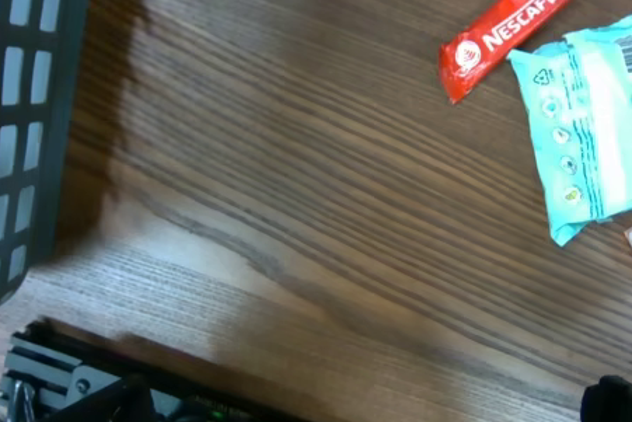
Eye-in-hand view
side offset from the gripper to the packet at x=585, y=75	11.4 centimetres right.
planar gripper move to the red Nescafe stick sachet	7.7 centimetres right; 6.7 centimetres up.
